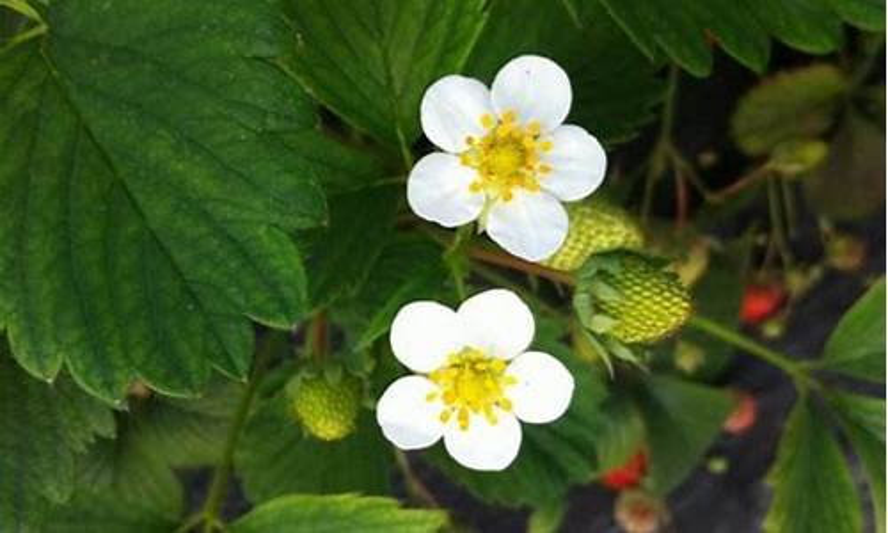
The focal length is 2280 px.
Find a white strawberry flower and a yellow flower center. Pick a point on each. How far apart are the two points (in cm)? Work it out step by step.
White strawberry flower: pixel (505, 157), depth: about 32.1 cm
Yellow flower center: pixel (471, 386), depth: about 32.7 cm
Difference in the image plane: about 3.3 cm
Depth difference = 32.7 - 32.1 = 0.6 cm
Total distance = sqrt(difference in the image plane^2 + depth difference^2) = sqrt(3.3^2 + 0.6^2) = 3.4 cm
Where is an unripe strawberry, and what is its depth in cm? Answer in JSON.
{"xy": [633, 299], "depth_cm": 32.0}
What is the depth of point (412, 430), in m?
0.325
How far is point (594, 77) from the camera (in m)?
0.366
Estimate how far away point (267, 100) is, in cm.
31.9
